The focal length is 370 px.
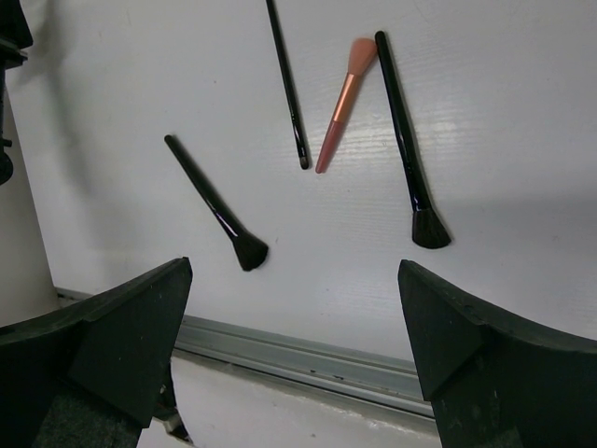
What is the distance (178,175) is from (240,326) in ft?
0.645

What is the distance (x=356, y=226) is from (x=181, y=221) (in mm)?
237

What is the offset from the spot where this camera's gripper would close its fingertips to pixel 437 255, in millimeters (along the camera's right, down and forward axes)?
(112, 8, 148)

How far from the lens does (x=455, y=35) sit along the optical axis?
25.9 centimetres

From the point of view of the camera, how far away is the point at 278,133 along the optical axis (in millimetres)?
354

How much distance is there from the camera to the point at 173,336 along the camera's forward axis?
13.1 centimetres

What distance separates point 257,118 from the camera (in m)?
0.363

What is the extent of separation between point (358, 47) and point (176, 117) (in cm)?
23.4

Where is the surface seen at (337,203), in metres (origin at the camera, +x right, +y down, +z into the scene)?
(0.028, -0.016, 0.335)

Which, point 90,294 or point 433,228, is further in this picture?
point 90,294

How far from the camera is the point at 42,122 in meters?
0.593

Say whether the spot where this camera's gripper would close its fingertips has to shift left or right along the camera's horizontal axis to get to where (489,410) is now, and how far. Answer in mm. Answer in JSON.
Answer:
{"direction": "right", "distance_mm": 44}

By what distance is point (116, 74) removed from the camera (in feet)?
1.530

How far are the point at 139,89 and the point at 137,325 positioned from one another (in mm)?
425

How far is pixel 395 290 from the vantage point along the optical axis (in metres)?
0.322

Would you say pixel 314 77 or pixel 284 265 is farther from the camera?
pixel 284 265

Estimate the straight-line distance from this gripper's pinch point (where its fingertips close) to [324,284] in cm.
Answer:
21.8

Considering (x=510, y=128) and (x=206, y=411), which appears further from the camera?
(x=206, y=411)

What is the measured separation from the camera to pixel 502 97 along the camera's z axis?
0.824ft

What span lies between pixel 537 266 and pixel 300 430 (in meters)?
0.307

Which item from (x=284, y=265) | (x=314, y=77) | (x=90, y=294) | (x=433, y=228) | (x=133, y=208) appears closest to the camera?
(x=433, y=228)

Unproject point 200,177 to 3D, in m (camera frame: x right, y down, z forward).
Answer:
(-0.121, -0.049, 0.415)

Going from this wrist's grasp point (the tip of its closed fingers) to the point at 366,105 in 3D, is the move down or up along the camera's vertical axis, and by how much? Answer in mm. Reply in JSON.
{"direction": "up", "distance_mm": 115}

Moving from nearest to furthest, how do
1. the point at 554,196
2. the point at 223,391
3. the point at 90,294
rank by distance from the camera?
the point at 554,196 → the point at 223,391 → the point at 90,294

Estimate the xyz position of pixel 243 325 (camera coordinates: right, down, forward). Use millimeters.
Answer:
(-75, 123, 435)

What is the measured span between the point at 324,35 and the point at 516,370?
1.010 ft

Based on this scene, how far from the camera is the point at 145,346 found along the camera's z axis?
10.8 centimetres
